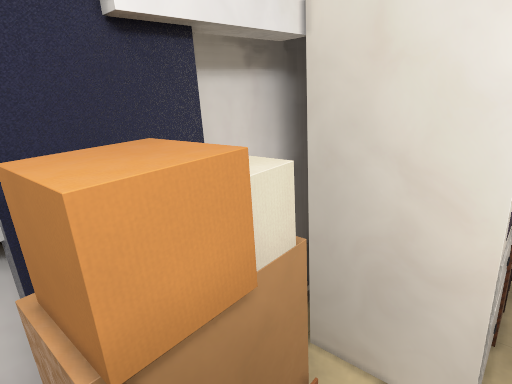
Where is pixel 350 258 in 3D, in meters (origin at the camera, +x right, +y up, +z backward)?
(0.428, -0.301, -1.470)

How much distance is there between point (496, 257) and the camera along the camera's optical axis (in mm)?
1086

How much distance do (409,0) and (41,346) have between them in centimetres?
135.8

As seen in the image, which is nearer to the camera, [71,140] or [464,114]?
[71,140]

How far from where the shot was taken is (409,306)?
1341mm

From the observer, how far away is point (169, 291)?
1.693 ft

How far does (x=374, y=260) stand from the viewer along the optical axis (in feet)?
4.567

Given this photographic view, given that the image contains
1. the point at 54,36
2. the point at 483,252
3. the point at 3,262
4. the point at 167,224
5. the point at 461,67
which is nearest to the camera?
the point at 167,224

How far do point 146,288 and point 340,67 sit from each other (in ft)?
3.668

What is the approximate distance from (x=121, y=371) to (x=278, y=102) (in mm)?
1417

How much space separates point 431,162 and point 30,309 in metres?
1.228

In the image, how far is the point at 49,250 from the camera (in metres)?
0.492

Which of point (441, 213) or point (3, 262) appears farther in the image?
point (441, 213)

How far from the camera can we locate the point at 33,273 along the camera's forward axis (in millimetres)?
629

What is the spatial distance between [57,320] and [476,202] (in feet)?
3.997

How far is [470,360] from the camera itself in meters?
1.234

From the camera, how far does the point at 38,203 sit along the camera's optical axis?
0.460 metres

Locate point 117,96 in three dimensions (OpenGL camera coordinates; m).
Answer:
(-0.372, 0.257, -0.872)

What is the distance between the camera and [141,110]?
929 millimetres

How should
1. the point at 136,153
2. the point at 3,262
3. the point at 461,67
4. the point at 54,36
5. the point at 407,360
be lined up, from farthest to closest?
the point at 407,360 > the point at 461,67 > the point at 3,262 > the point at 54,36 > the point at 136,153

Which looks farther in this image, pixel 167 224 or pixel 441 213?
pixel 441 213

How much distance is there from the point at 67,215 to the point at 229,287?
1.090 ft

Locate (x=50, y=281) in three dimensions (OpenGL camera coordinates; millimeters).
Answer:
(-346, -151, -546)
